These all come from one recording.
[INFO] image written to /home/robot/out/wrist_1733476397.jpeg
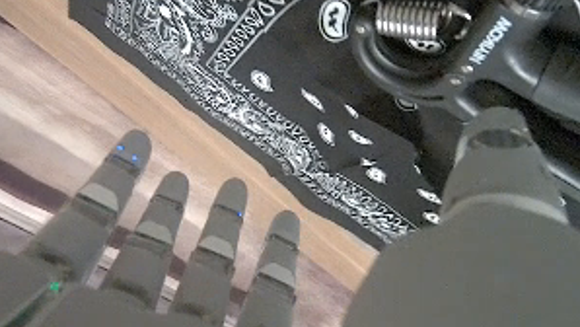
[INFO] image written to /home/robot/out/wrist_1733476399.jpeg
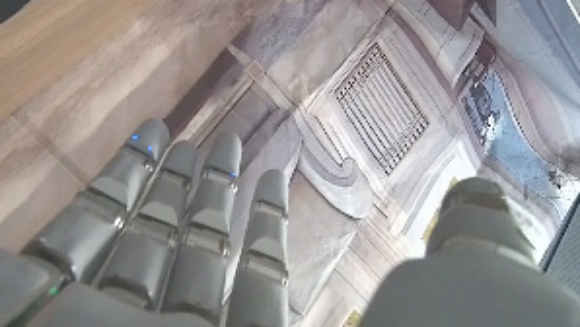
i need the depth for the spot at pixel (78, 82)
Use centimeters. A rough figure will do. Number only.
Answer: 60
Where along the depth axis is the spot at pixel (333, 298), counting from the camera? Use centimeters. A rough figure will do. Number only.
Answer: 74
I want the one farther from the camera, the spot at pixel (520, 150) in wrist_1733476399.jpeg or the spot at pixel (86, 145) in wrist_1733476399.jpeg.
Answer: spot at pixel (520, 150) in wrist_1733476399.jpeg
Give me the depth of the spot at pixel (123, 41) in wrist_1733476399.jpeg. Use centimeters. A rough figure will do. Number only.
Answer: 64
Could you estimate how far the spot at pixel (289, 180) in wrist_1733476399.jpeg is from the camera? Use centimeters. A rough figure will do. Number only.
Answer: 72
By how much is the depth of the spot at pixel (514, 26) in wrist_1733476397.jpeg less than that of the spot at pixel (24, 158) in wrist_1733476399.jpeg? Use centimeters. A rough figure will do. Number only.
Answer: 36
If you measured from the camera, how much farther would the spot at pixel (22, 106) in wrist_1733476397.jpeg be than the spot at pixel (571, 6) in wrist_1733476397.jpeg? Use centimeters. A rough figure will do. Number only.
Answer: 41
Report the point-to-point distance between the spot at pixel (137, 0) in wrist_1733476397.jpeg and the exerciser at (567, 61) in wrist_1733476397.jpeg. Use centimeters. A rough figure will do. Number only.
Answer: 28
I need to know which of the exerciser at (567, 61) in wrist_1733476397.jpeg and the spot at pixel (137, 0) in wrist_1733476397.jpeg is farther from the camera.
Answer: spot at pixel (137, 0) in wrist_1733476397.jpeg
